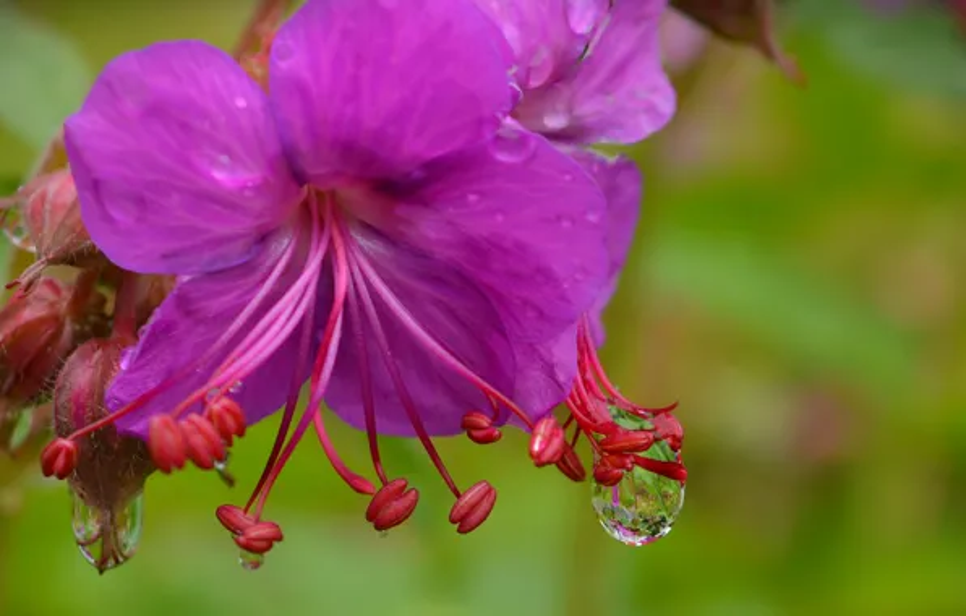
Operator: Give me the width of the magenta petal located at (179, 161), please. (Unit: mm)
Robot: It's about 12 mm across.
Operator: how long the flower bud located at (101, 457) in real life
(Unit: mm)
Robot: I'd put the flower bud located at (101, 457) at 12 mm.
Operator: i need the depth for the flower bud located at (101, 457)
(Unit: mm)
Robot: Depth: 114 mm.
